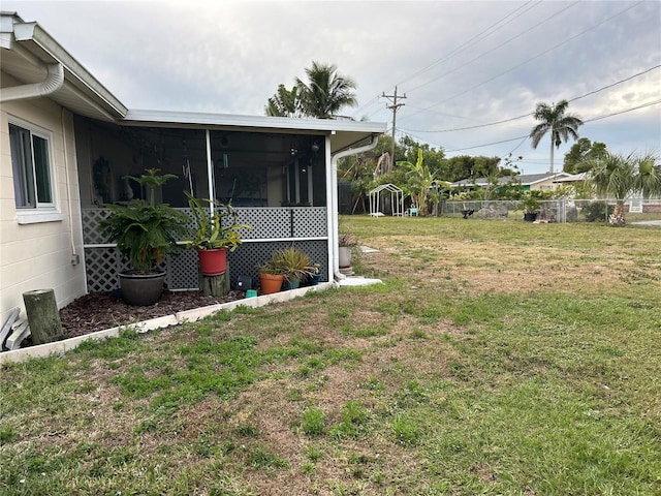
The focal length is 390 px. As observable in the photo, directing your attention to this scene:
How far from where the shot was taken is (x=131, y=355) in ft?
11.4

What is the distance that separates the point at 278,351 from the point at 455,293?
10.7 ft

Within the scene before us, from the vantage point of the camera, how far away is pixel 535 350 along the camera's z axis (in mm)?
3572

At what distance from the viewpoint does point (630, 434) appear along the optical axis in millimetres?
2303

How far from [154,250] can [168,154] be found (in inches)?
132

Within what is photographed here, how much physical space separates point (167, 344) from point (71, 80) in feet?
8.94

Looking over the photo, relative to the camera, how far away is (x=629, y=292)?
564cm

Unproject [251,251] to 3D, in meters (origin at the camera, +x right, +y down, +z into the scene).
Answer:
(-1.25, 0.06, 6.20)

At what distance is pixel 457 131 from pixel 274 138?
131 feet

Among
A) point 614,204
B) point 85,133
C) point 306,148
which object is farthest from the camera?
point 614,204

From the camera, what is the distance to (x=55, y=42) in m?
3.19

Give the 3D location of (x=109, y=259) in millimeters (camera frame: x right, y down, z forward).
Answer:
(-3114, 168, 5555)

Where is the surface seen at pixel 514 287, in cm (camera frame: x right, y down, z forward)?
(287, 62, 613)

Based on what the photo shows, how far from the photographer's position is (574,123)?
40.7 m

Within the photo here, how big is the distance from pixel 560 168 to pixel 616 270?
46.9 meters

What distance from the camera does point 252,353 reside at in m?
3.52

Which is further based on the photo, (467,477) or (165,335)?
(165,335)

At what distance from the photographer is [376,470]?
81.0 inches

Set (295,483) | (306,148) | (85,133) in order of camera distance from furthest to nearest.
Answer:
(306,148)
(85,133)
(295,483)

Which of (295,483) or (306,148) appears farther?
(306,148)

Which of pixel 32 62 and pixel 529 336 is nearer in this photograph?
pixel 32 62

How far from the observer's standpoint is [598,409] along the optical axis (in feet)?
8.50

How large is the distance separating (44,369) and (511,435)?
11.4 feet
